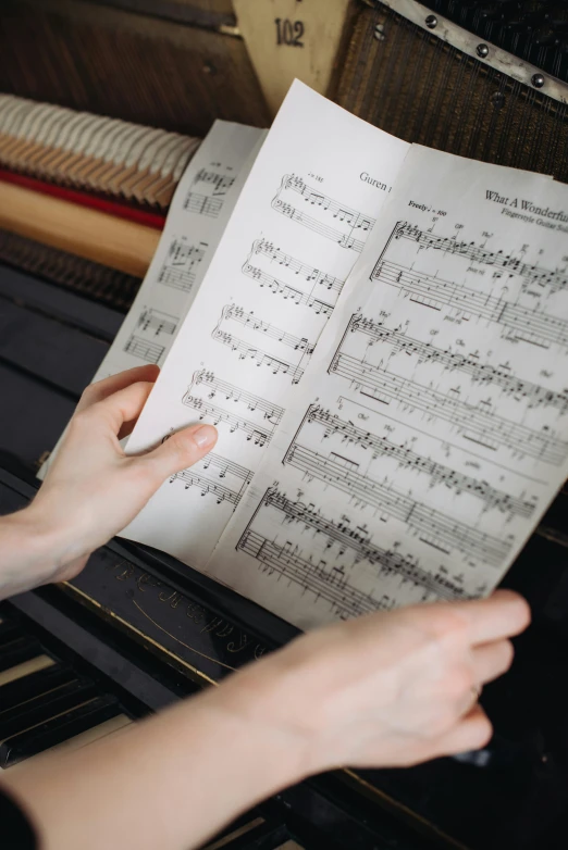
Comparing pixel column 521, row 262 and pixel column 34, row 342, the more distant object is pixel column 34, row 342.
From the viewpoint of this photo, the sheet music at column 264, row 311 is 46 centimeters away.
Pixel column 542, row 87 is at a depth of 45 centimeters.
